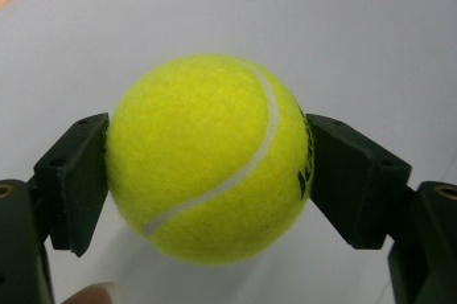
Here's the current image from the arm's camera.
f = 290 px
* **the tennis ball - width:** 6.7 centimeters.
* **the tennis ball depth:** 7.9 centimeters.
